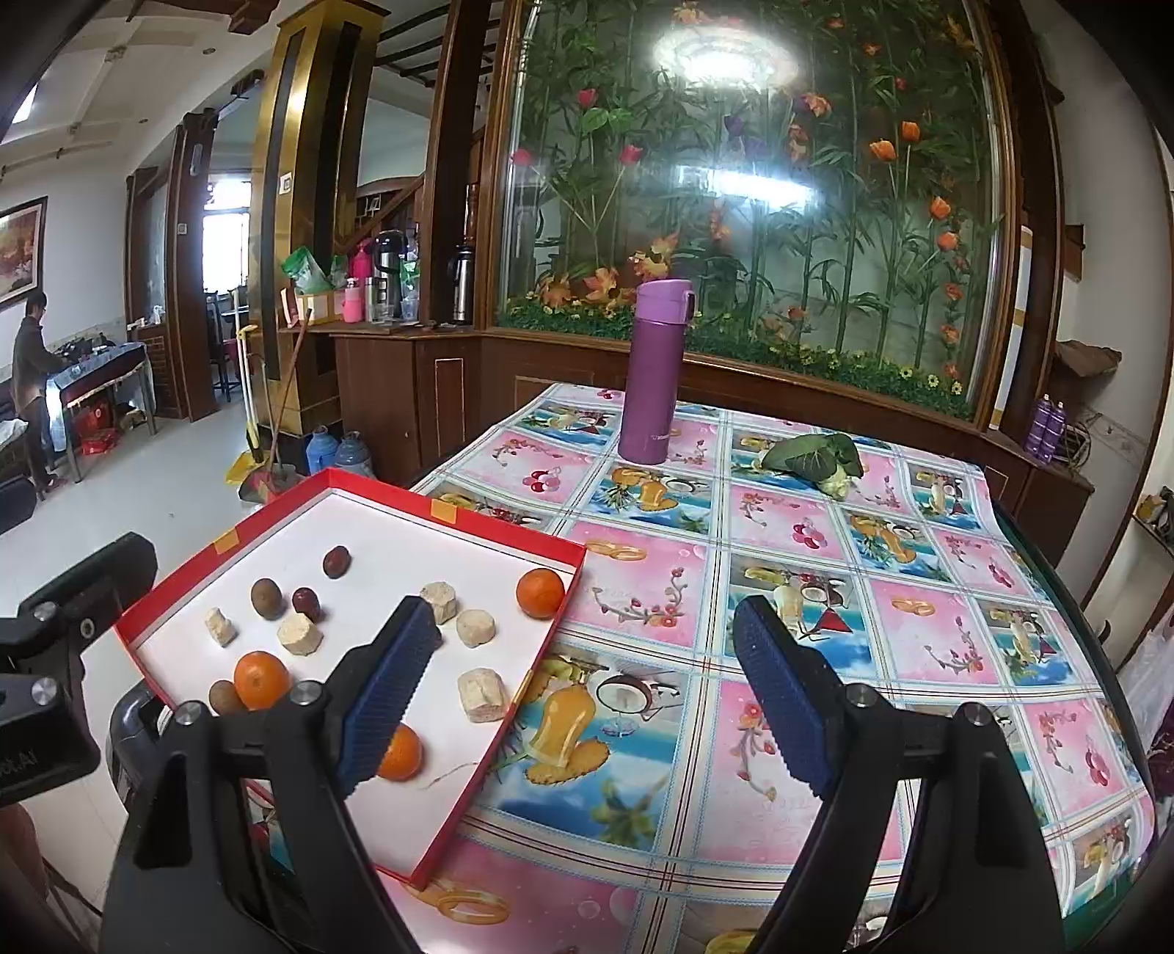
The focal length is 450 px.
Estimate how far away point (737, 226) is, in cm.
119.1
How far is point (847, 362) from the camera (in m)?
1.248
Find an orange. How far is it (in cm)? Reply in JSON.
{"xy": [258, 677], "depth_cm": 18.1}
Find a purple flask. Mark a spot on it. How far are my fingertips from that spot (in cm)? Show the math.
Where the fingertips would meet: pixel (585, 608), depth: about 12.9 cm
Purple flask: pixel (662, 303), depth: about 46.6 cm
Ahead = object depth - fingertip depth = 46.6 - 12.9 = 33.7 cm
Right of the fingertips: about 8.8 cm
Down from the fingertips: about -23.6 cm
Straight-line distance = sqrt(ahead^2 + right^2 + down^2) = sqrt(33.7^2 + 8.8^2 + (-23.6)^2) = 42.1 cm
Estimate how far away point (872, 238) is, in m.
1.066
